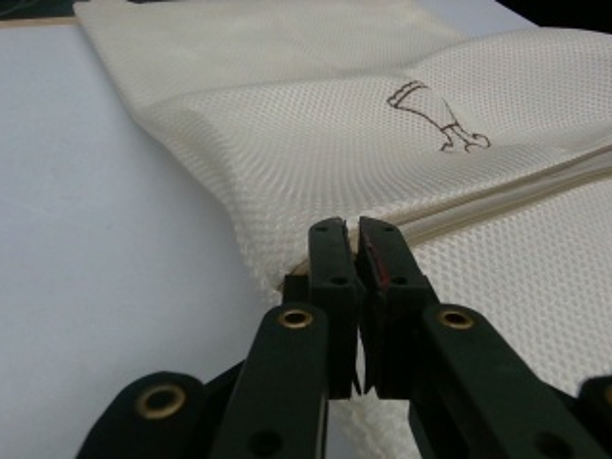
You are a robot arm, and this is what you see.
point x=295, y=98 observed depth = 26.8 cm.
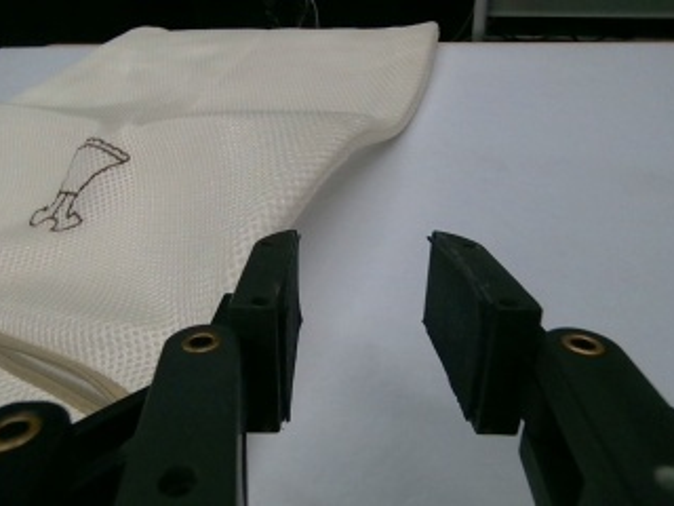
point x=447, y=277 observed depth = 9.3 cm.
